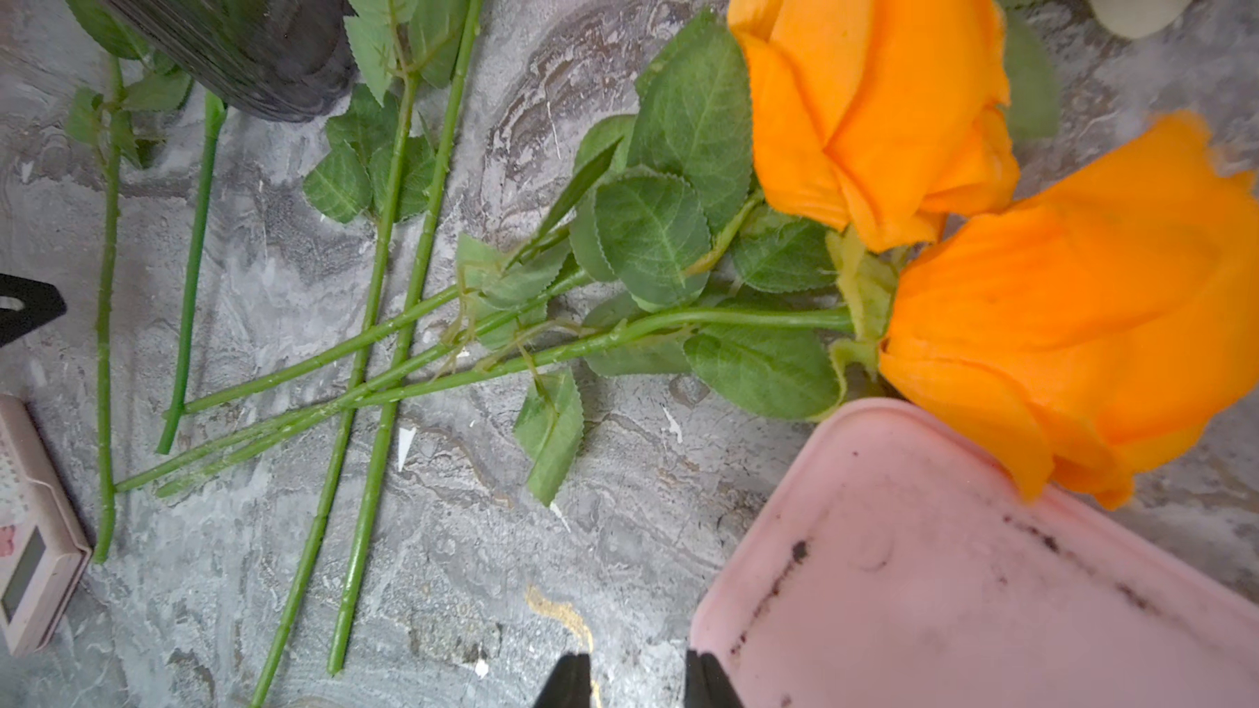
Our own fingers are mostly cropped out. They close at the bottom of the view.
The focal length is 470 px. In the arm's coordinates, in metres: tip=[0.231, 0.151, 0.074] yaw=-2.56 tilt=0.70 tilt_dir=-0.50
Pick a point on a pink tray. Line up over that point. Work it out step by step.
Pink tray: at (1011, 651)
Going straight down, the gripper lands at: (693, 626)
Offset right in the image ≈ 0.072 m
Offset up in the image ≈ 0.003 m
Image right, in the arm's axes = (cos(yaw), sin(yaw)) = (cos(-2.56), sin(-2.56)) = (-0.836, -0.549)
Image up, in the arm's axes = (-sin(yaw), cos(yaw)) = (0.549, -0.836)
Move = offset right × image right + offset up × image up = 0.072 × (-0.836, -0.549) + 0.003 × (0.549, -0.836) = (-0.059, -0.042) m
Goal = tip + move = (0.231, 0.151) + (-0.059, -0.042) = (0.172, 0.109) m
Length of the move = √((-0.059)² + (-0.042)²) = 0.072 m
Lined up before the move (within 0.02 m)? 0.072 ≥ 0.02, so no
